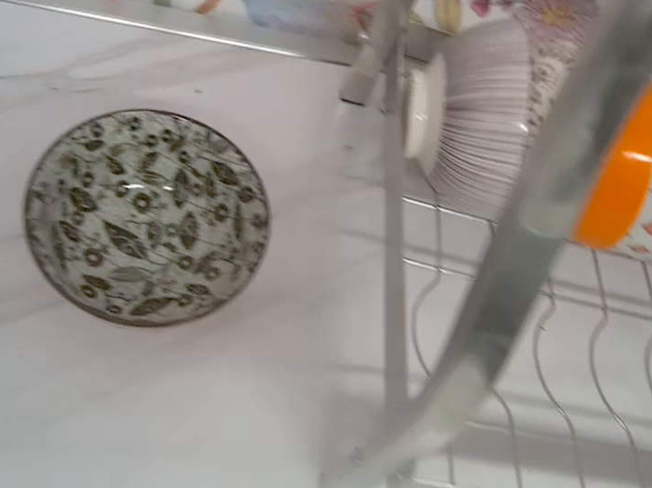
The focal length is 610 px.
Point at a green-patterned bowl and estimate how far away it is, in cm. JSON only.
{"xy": [146, 208], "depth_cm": 35.1}
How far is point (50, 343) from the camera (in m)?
0.312
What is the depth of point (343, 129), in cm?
44.8
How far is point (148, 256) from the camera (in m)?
0.341
